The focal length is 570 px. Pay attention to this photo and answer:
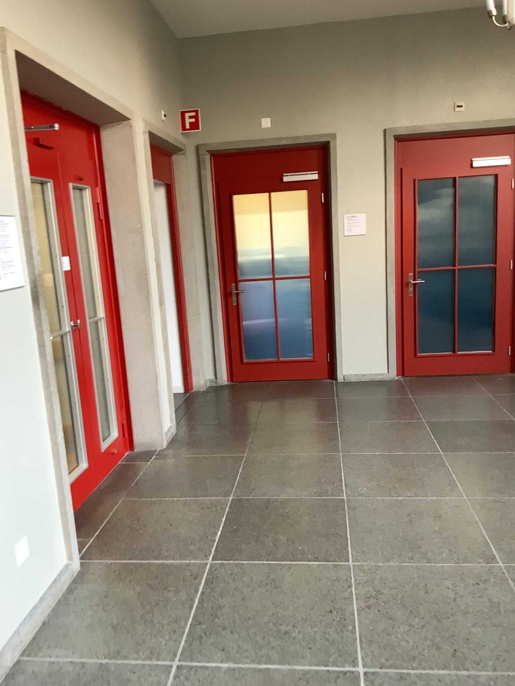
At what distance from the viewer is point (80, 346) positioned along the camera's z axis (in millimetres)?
3607

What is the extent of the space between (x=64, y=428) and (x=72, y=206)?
1.36 metres

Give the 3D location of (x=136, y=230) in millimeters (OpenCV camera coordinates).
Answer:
(-878, -798, 4113)

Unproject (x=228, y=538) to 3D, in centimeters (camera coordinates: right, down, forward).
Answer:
(-16, 104, 300)

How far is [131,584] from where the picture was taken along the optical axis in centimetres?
265

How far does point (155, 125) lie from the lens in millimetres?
4645

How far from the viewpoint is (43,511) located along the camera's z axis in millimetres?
2551

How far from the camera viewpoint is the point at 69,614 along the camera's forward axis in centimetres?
247

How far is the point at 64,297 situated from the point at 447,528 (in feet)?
8.27

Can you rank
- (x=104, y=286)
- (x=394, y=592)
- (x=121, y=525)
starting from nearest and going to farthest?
(x=394, y=592) < (x=121, y=525) < (x=104, y=286)

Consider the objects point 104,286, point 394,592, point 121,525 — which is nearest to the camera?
point 394,592

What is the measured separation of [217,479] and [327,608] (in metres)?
1.46

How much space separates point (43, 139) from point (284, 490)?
8.18 feet

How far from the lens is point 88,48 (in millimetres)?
3301

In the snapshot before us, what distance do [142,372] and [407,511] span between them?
6.95 feet

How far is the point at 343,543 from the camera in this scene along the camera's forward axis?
2887 millimetres

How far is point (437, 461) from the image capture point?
380cm

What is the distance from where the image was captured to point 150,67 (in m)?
4.53

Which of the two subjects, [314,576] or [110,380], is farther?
[110,380]

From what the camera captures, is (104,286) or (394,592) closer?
(394,592)

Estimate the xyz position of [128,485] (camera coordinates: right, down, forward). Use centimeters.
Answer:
(-85, 94, 371)

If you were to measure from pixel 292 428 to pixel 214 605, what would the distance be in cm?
223

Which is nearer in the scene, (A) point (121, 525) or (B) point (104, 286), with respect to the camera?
(A) point (121, 525)
